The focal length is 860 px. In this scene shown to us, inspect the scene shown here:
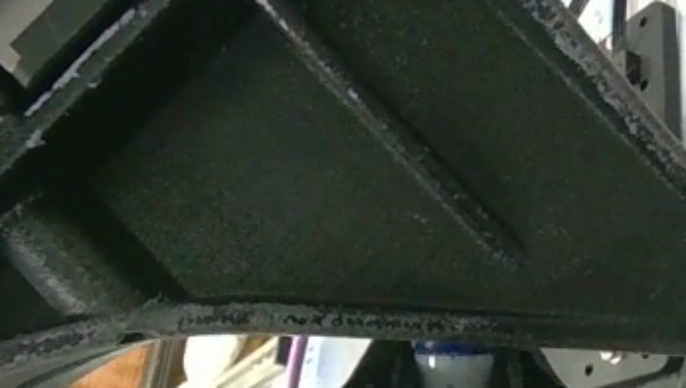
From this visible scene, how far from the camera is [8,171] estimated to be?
0.096 meters

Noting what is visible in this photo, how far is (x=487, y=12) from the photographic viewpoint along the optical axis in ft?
0.330

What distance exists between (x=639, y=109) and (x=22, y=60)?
0.068 metres

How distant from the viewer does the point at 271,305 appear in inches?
3.96

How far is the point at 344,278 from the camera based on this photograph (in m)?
0.102

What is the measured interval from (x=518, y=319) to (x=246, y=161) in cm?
3.7

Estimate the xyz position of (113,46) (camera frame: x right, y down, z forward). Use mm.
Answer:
(-23, -15, 94)

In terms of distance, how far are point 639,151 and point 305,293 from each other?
43mm

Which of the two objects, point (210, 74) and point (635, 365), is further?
point (635, 365)

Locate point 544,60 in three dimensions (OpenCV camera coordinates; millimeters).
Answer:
(24, -16, 100)

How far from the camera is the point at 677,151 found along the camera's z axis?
99 millimetres

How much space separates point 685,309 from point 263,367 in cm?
76.9

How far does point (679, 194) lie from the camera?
98mm

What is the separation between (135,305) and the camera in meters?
0.098

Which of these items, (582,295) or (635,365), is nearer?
(582,295)

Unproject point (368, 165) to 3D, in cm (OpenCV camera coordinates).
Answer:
(0.3, -0.3, 10.2)

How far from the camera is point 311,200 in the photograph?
4.05 inches

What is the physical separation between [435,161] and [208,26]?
3.0 cm

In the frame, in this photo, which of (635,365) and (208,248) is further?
(635,365)

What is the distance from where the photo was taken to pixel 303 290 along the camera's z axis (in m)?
0.103
